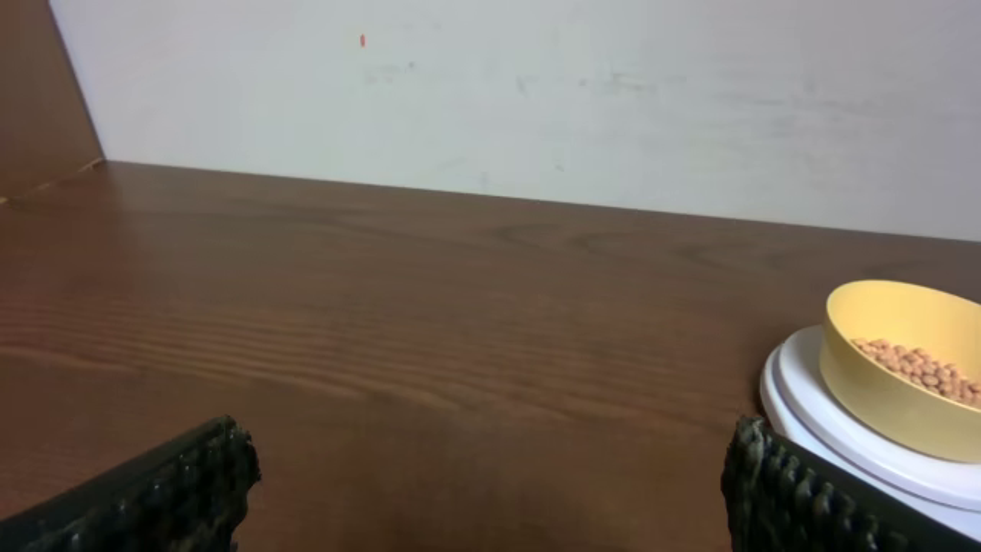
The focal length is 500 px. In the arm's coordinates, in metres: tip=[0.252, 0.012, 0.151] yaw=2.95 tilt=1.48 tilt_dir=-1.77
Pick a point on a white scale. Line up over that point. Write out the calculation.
White scale: at (931, 483)
Spot straight below the gripper: below the picture
Error right in the picture ≈ 0.230 m
Error up in the picture ≈ 0.095 m
Picture right, in the arm's axes = (cos(yaw), sin(yaw)) = (cos(2.95), sin(2.95)) = (-0.982, 0.190)
Picture up, in the arm's axes = (-sin(yaw), cos(yaw)) = (-0.190, -0.982)
Move = error right × picture right + error up × picture up = 0.230 × (-0.982, 0.190) + 0.095 × (-0.190, -0.982) = (-0.244, -0.050) m
Target = tip + move = (0.252, 0.012) + (-0.244, -0.050) = (0.008, -0.038) m
Length of the move = √((-0.244)² + (-0.050)²) = 0.249 m
Lined up already (within 0.02 m)? 0.249 ≥ 0.02, so no
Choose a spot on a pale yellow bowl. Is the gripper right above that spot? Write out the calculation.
Pale yellow bowl: at (905, 313)
Spot straight below the gripper: below the picture
Error right in the picture ≈ 0.275 m
Error up in the picture ≈ 0.198 m
Picture right, in the arm's axes = (cos(yaw), sin(yaw)) = (cos(2.95), sin(2.95)) = (-0.982, 0.190)
Picture up, in the arm's axes = (-sin(yaw), cos(yaw)) = (-0.190, -0.982)
Move = error right × picture right + error up × picture up = 0.275 × (-0.982, 0.190) + 0.198 × (-0.190, -0.982) = (-0.308, -0.142) m
Target = tip + move = (0.252, 0.012) + (-0.308, -0.142) = (-0.056, -0.130) m
Length of the move = √((-0.308)² + (-0.142)²) = 0.339 m
Lined up (within 0.02 m)? 0.339 ≥ 0.02, so no
